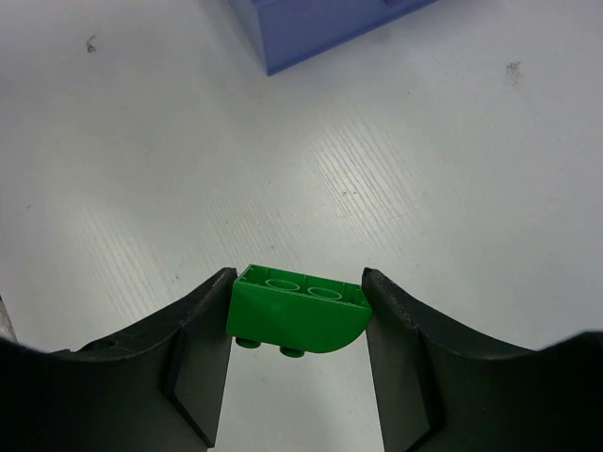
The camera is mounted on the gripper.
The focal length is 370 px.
(1) Answer this for the image: pixel [590, 118] closer to the camera than the green rounded brick located at [297, 315]? Write 1 for yes and 0 for no.
Solution: 0
(2) In this picture, how far from the camera is pixel [490, 145] (millimeters)?
Solution: 289 mm
(3) Quick check: how far is the green rounded brick located at [297, 315] from pixel [43, 212] (millimeters)?
Solution: 256 mm
